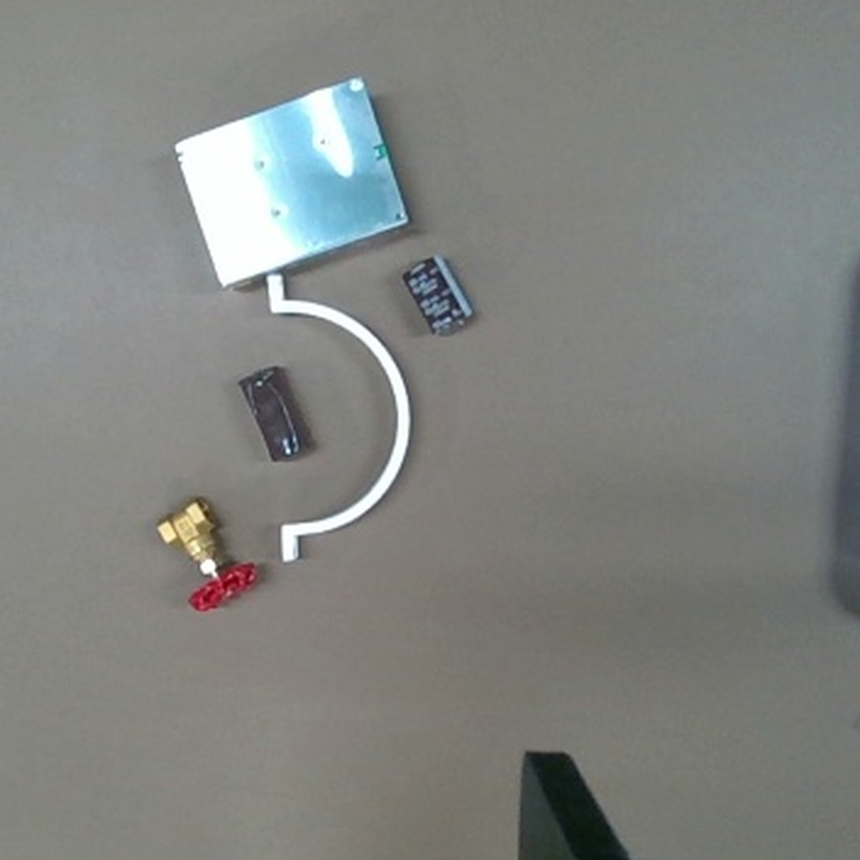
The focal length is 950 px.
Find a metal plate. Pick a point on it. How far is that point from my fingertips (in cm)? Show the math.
Where the fingertips would meet: pixel (241, 803), depth ≈ 16.4 cm
Metal plate: pixel (289, 184), depth ≈ 62.1 cm
Ahead = object depth - fingertip depth = 62.1 - 16.4 = 45.7 cm
Right of the fingertips ≈ 0.3 cm
Down from the fingertips ≈ -23.3 cm
Distance = √(ahead² + right² + down²) = √(45.7² + 0.3² + (-23.3)²) = 51.3 cm
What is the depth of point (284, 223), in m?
0.623
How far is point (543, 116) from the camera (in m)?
0.638
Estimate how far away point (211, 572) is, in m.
0.667
